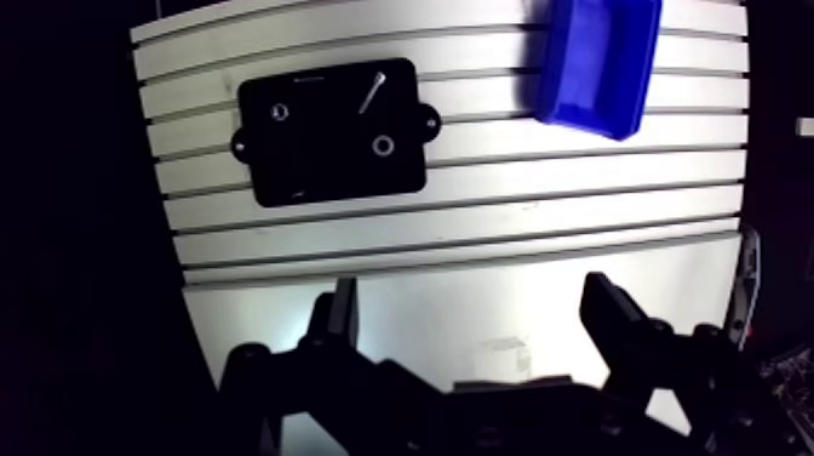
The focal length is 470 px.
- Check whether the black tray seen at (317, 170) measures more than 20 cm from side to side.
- Nope.
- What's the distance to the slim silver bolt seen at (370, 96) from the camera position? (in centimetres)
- Approximately 49.0 cm.
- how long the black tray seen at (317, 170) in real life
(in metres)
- Approximately 0.242 m.
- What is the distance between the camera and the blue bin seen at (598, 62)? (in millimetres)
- Approximately 476 mm.
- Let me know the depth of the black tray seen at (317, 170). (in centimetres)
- Approximately 52.2 cm.
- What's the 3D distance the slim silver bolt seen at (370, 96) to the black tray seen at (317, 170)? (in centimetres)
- Approximately 10.3 cm.
